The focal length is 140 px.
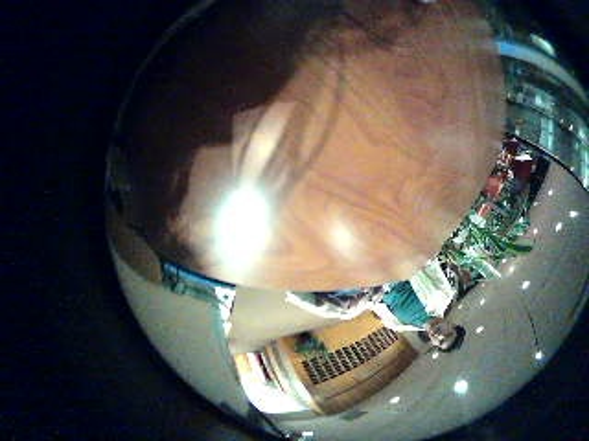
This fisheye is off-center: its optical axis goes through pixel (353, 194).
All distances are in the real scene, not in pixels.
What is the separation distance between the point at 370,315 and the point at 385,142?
16.525 ft

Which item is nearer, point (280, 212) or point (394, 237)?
point (280, 212)

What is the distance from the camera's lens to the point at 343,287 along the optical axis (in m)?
0.176

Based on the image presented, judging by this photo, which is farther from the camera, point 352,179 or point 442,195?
point 442,195

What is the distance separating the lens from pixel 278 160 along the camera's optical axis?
0.208ft

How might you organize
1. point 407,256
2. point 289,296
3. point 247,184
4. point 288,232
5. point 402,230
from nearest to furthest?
point 247,184 → point 288,232 → point 402,230 → point 407,256 → point 289,296

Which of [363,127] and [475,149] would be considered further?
[475,149]

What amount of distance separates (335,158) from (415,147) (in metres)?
0.069

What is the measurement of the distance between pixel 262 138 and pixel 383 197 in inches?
3.80

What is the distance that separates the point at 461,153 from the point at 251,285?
288mm

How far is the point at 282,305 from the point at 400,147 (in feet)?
7.333

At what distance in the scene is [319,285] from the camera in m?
0.143

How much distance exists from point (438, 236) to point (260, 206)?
35.7 centimetres

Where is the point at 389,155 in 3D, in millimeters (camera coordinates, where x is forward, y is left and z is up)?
(96, -26, 28)

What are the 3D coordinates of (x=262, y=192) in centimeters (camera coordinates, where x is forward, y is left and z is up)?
(6.6, 4.9, 0.1)

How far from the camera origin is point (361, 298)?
1.618ft

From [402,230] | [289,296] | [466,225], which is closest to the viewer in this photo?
[402,230]

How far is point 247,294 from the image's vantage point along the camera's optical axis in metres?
1.030

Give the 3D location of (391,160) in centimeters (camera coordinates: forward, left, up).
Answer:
(10.0, -2.8, 2.5)

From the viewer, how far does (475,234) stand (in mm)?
542

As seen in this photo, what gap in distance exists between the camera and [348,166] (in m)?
0.085

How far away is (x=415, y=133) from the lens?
0.321ft

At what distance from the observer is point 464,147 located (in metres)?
0.155
